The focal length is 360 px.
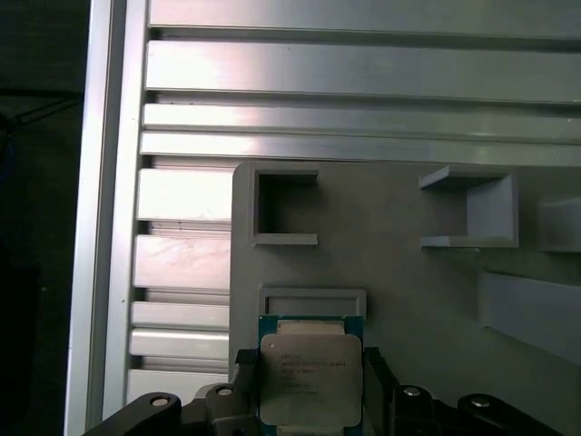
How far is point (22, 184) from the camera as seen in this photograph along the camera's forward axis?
1.081 m

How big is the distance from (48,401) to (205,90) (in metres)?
1.203

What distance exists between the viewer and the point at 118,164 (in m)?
0.218

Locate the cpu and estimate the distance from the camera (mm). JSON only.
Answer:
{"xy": [310, 377], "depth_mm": 148}

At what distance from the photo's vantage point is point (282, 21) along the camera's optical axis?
0.220 meters

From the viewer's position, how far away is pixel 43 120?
108.6 centimetres

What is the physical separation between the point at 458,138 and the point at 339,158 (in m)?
0.073

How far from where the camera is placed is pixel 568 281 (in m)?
0.203

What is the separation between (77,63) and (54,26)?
0.462ft

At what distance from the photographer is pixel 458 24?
0.218 metres

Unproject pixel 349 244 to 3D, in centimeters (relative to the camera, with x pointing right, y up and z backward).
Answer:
(3.4, -1.3, -20.5)

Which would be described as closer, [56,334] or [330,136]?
[330,136]

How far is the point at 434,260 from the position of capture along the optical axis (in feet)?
0.670

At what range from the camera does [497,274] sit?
0.625 ft

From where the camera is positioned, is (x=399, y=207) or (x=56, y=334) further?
(x=56, y=334)

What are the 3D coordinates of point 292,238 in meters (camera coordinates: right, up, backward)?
(0.002, -0.008, -0.168)

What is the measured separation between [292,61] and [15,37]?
4.334ft
